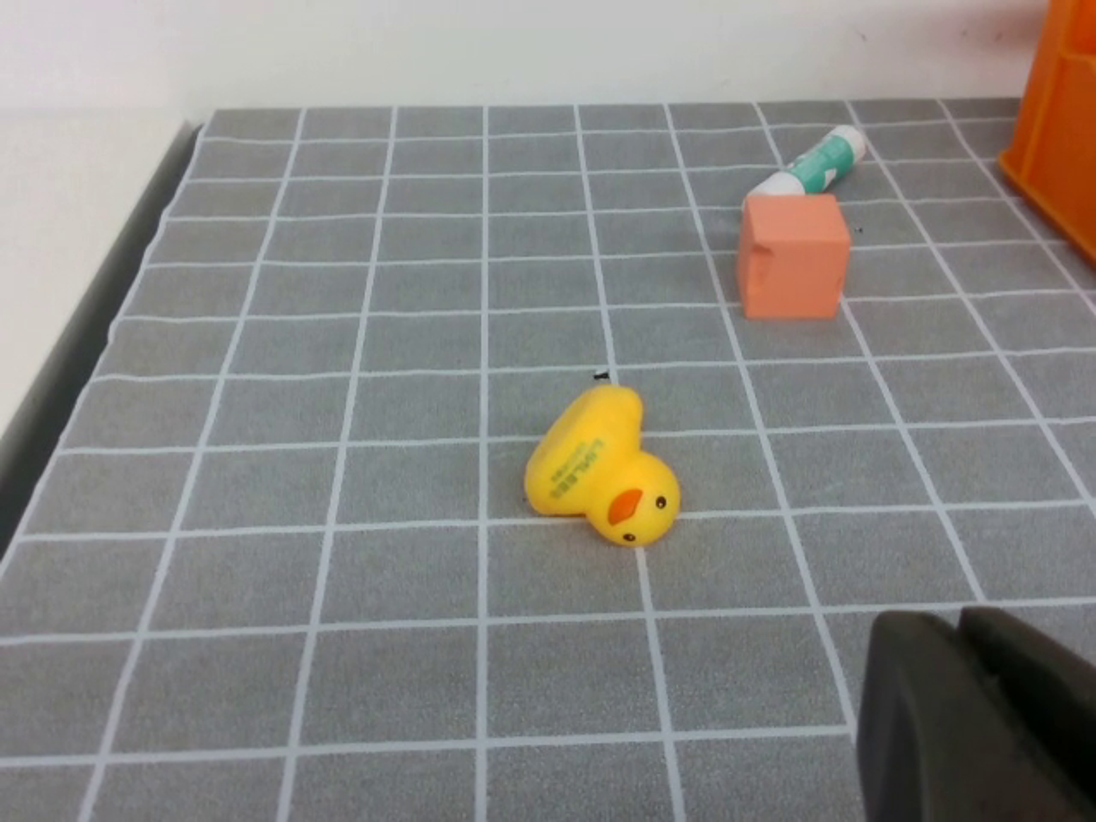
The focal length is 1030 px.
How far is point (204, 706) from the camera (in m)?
0.29
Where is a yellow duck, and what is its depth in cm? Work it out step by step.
Position in the image: (588, 470)
Endpoints: (545, 436), (679, 488)
Span in pixels = √((679 − 545)² + (488 − 436)²) = 144 px
Physical span ≈ 4.5 cm
Depth = focal length × physical span / span in pixels = 1030 × 4.5 / 144 = 32.2 cm
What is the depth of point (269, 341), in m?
0.43
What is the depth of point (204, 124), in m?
0.61
